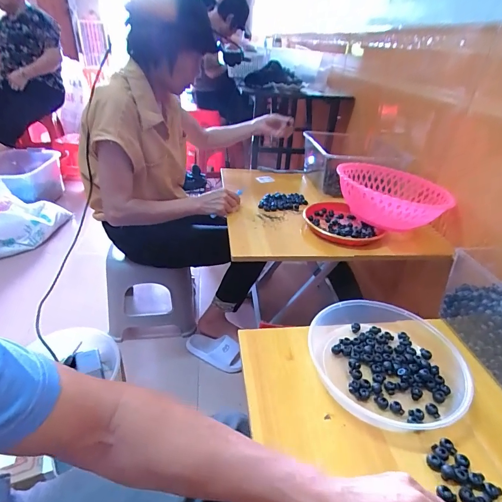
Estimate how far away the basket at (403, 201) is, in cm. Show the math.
Endpoints: (337, 174), (455, 204)
Physical span ~ 34.2 cm
Span in pixels = sqrt((455 - 337)**2 + (204 - 174)**2) = 122 px
Focal length ~ 330 px
Depth = focal length * physical span / span in pixels = 330 * 34.2 / 122 = 92.5 cm
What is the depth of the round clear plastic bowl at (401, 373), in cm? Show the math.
Endpoints: (309, 325), (470, 405)
Physical span ~ 27.7 cm
Span in pixels = sqrt((470 - 309)**2 + (405 - 325)**2) = 180 px
Depth = focal length * physical span / span in pixels = 330 * 27.7 / 180 = 50.8 cm
